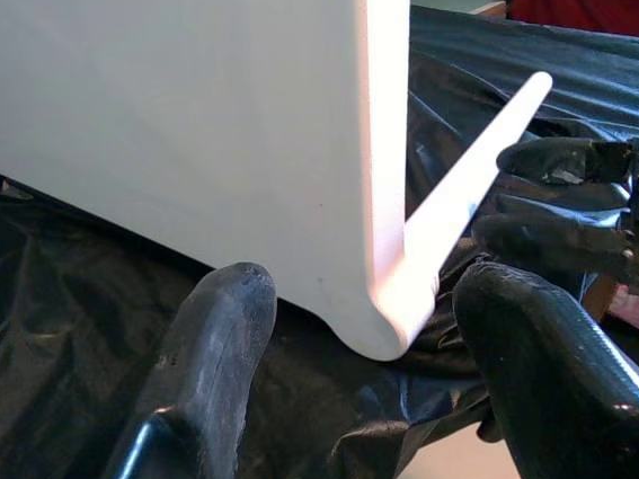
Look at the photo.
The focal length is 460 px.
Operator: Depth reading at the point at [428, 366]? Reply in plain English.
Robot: I'd say 25 centimetres.
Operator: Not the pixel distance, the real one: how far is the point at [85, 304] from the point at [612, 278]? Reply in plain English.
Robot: Approximately 32 centimetres.
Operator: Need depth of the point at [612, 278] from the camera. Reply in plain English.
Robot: 23 centimetres or so.
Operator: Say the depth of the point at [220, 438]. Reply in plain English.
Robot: 7 centimetres, roughly.
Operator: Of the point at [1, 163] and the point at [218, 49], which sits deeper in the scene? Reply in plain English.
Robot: I'd go with the point at [1, 163].
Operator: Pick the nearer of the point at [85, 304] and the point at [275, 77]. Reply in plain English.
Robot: Closer: the point at [275, 77]
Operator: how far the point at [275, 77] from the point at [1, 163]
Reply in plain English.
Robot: Around 36 centimetres, point to point.
